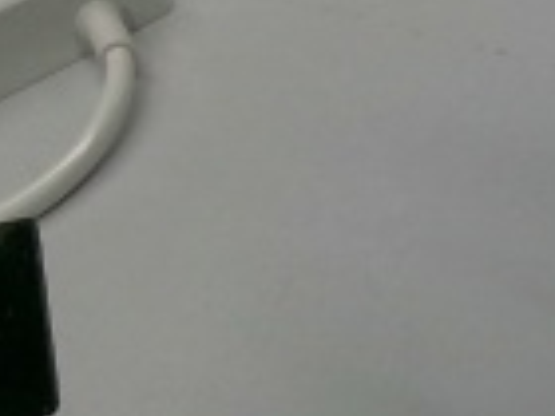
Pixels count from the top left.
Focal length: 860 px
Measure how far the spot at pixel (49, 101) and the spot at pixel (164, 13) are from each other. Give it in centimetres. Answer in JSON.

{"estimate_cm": 4.1}

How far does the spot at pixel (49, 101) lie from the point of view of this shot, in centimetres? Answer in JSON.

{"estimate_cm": 23.7}

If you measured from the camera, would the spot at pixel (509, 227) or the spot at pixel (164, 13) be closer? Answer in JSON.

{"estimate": "spot at pixel (509, 227)"}

